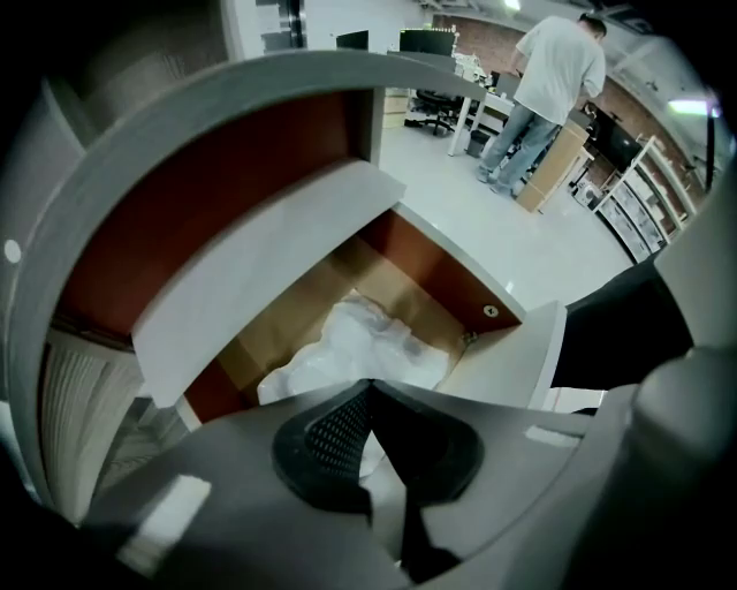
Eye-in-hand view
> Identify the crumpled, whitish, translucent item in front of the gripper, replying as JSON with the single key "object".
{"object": "plastic bag"}
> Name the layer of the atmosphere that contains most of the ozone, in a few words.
The stratosphere
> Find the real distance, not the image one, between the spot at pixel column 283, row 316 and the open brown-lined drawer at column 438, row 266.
13.0 cm
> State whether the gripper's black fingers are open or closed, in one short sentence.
The gripper's fingers look closed, with their tips together.
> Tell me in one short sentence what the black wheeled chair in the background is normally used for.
It is normally used for sitting at a desk.
